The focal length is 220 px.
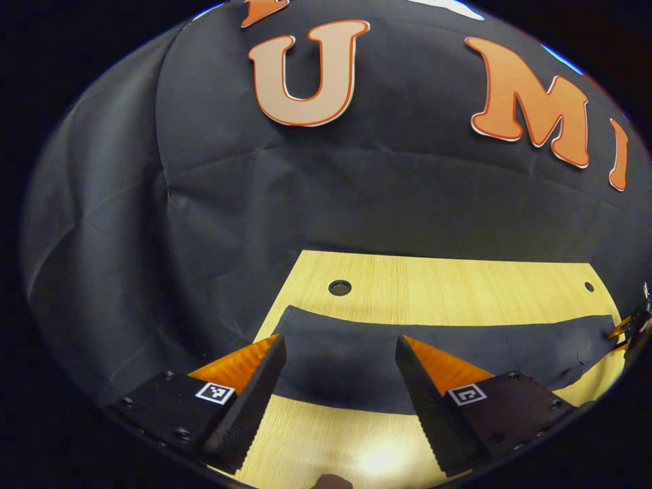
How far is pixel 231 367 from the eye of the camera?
93mm

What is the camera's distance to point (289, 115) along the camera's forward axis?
0.26 meters

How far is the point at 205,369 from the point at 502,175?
482mm

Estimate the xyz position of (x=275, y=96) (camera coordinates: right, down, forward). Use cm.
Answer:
(-7.7, -23.8, 23.5)

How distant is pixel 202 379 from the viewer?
0.07 meters

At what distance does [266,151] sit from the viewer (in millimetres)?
320

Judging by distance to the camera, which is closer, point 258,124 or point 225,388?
point 225,388

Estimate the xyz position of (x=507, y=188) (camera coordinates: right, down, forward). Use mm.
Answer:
(344, -126, 295)

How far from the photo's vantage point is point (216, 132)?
0.29m

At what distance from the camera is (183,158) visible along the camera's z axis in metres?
0.34

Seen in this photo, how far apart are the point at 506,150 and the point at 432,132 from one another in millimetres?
142

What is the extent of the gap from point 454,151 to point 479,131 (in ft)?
0.20

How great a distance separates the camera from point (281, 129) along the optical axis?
0.29m

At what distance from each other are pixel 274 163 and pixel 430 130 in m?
0.26

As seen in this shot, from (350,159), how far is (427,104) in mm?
156

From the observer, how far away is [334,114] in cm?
25.4

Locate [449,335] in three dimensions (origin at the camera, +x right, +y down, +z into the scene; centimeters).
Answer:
(18.3, 15.5, 25.9)

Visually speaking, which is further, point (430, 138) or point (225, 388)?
point (430, 138)

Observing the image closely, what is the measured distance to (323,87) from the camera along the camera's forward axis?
21.8cm

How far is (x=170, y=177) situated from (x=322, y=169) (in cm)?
33.3

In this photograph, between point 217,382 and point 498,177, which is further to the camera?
point 498,177
